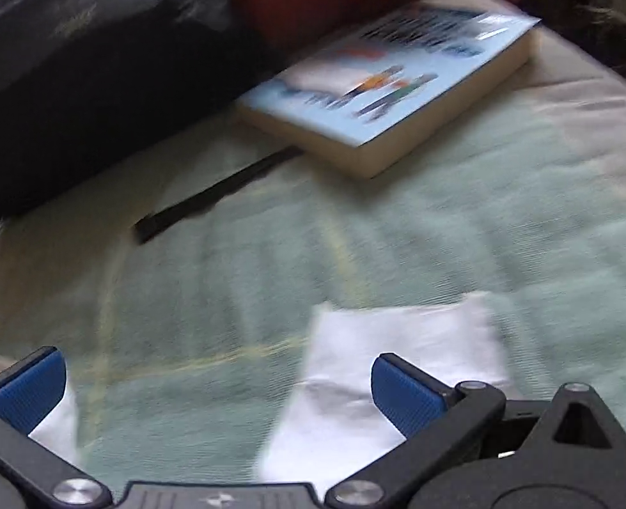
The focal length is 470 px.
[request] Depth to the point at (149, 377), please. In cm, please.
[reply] 24.6 cm
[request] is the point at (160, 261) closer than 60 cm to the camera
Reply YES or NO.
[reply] YES
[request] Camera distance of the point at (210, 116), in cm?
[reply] 47.2 cm
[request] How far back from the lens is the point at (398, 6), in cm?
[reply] 54.4 cm
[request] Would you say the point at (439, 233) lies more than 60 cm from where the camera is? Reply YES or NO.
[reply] NO
